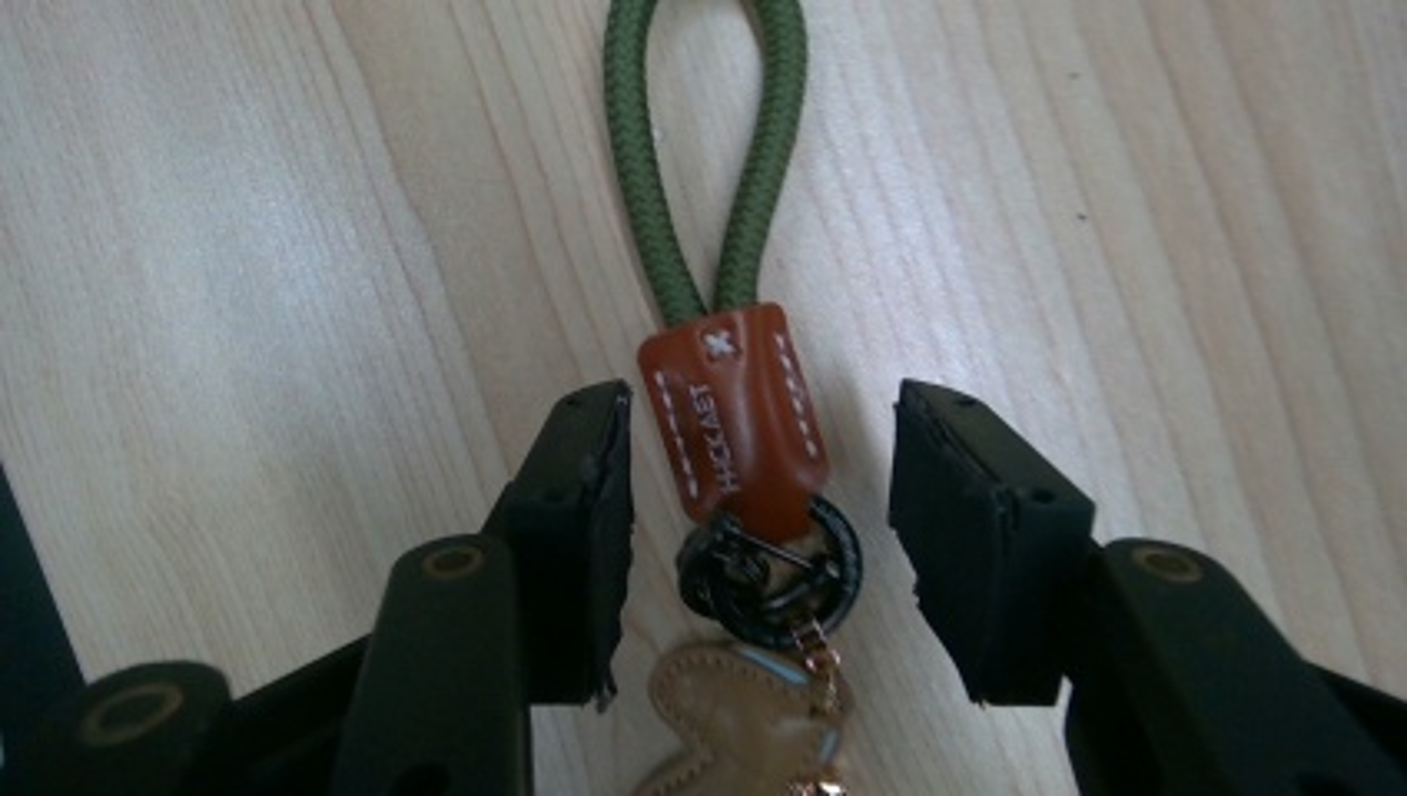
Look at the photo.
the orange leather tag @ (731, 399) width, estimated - 2.4 cm
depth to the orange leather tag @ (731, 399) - 11.5 cm
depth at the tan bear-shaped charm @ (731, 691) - 12.5 cm
